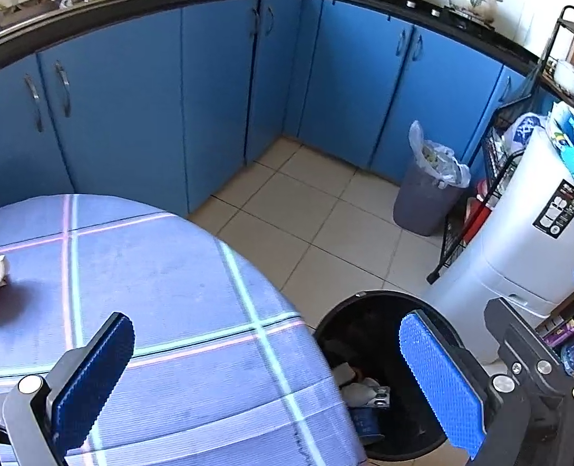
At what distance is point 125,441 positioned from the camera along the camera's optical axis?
0.190 metres

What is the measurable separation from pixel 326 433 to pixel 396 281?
96.7cm

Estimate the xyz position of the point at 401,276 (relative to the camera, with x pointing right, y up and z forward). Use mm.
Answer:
(423, -158, 1140)

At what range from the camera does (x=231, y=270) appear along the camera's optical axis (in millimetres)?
314

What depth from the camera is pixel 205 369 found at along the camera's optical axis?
0.805 ft

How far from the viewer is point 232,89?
979mm

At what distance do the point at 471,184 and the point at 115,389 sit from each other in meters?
1.360

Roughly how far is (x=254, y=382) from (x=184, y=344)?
0.067m

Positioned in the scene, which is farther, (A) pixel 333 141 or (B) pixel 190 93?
(A) pixel 333 141

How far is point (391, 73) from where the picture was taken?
1136 millimetres

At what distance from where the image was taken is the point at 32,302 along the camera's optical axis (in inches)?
9.60

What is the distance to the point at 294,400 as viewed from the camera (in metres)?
0.240

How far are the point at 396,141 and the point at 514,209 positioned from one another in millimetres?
788

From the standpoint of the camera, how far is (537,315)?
0.694 m

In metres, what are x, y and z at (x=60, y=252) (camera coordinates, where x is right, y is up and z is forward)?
(-0.241, -0.022, 0.288)

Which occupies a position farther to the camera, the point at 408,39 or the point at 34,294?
the point at 408,39

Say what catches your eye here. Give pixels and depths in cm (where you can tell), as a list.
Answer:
- plastic bag (442, 164): 112.4 cm
- white appliance (547, 238)
- blue plaid cloth (173, 290): 28.8 cm

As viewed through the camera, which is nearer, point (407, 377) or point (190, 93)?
point (407, 377)
